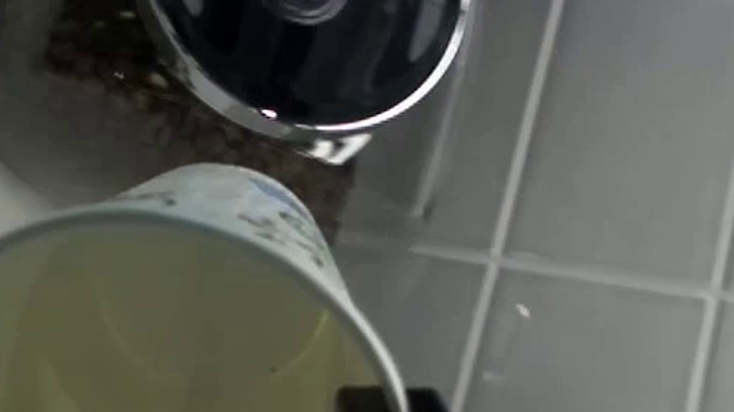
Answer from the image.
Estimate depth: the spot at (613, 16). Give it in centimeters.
56.1 cm from the camera.
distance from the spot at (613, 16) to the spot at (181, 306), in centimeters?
I'd say 40.2 cm.
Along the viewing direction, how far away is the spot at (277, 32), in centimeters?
Roughly 36.9 cm from the viewpoint.
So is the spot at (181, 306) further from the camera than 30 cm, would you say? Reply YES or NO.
NO.
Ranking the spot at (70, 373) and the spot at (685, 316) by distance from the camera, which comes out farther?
The spot at (685, 316), I'd say.
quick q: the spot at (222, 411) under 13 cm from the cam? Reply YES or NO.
NO.
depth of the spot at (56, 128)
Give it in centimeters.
The depth is 40.2 cm.
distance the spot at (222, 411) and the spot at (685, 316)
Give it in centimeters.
About 32.9 cm, straight-line.
